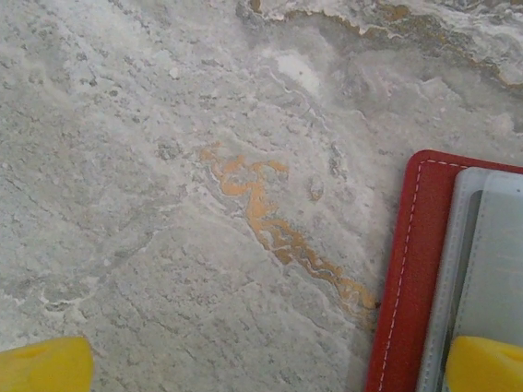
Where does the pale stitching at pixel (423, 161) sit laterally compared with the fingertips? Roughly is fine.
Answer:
46 millimetres right
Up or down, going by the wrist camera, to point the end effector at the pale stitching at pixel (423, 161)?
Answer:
Up
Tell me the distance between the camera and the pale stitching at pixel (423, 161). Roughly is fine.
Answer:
Around 107 millimetres
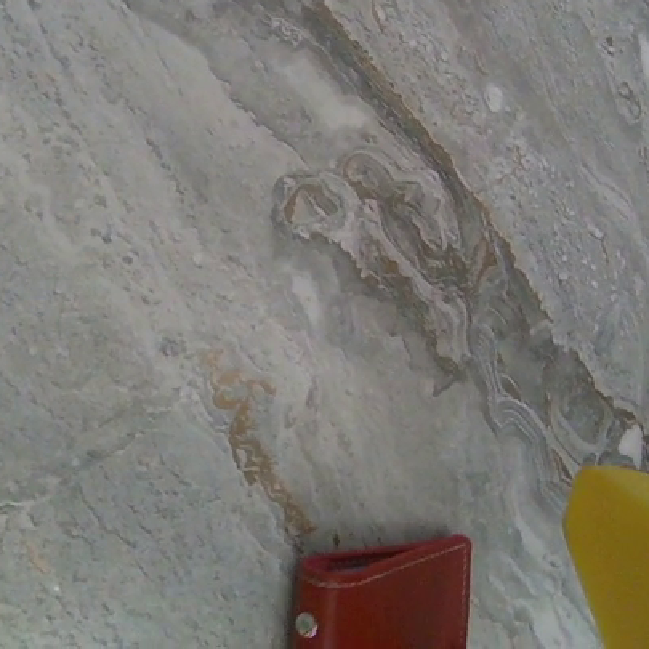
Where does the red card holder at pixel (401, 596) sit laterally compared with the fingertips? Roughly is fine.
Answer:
50 millimetres right
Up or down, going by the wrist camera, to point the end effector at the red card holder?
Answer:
Down
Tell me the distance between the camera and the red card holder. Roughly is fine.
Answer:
Around 206 millimetres
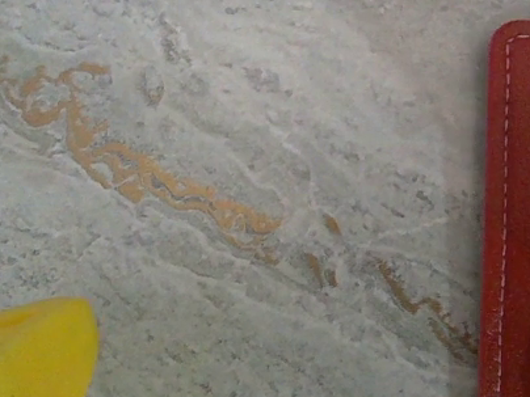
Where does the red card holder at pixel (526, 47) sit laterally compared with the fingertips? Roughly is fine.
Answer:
35 millimetres right
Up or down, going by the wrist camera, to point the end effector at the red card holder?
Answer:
Up
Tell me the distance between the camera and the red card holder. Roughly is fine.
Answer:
Around 101 millimetres
